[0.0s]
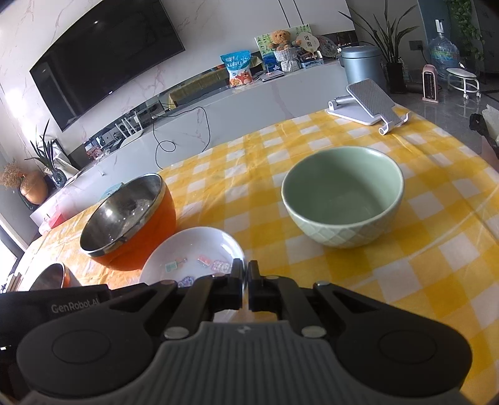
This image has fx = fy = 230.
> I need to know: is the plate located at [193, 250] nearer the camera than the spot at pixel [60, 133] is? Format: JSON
{"estimate": true}
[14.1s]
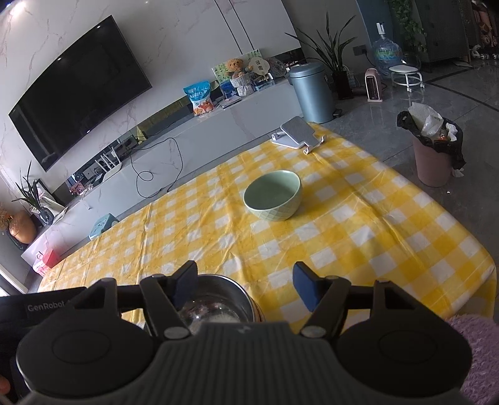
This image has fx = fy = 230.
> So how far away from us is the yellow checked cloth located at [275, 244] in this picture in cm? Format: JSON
{"estimate_cm": 35}
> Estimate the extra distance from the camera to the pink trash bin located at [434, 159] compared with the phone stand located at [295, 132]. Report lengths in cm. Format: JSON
{"estimate_cm": 12}
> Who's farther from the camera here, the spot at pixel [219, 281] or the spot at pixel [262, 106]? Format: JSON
{"estimate": "spot at pixel [262, 106]"}
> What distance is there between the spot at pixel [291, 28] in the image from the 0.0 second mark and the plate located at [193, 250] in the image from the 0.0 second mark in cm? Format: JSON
{"estimate_cm": 160}
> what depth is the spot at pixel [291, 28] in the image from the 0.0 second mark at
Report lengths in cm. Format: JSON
{"estimate_cm": 116}
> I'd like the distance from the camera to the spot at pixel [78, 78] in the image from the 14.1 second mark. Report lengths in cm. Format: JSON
{"estimate_cm": 114}
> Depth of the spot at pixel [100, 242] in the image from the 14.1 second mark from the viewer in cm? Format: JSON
{"estimate_cm": 61}
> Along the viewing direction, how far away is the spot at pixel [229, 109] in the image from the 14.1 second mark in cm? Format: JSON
{"estimate_cm": 146}
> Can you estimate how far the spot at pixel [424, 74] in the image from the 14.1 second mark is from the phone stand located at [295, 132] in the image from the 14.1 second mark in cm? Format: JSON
{"estimate_cm": 209}
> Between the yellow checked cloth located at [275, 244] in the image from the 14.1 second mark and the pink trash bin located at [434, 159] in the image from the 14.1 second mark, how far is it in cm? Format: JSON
{"estimate_cm": 72}
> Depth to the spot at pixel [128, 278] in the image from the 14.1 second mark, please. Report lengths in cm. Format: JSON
{"estimate_cm": 43}
